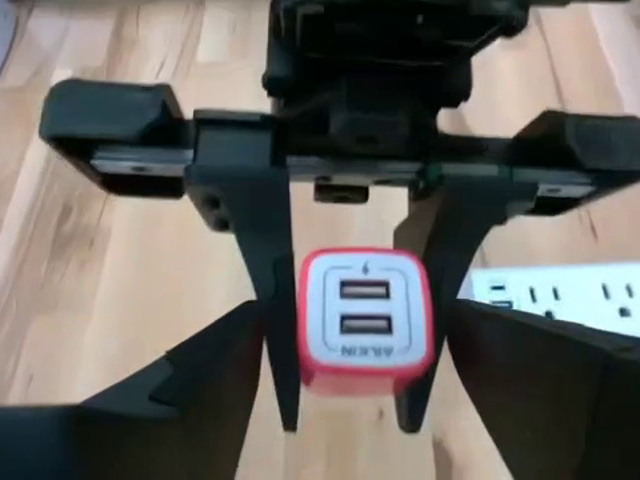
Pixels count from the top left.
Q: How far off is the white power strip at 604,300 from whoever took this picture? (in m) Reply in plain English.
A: Maybe 0.236 m.
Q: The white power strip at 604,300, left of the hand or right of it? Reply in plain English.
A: I'm going with right.
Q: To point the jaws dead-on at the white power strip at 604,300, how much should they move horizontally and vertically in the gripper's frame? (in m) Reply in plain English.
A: Go 0.151 m right and 0.057 m down.
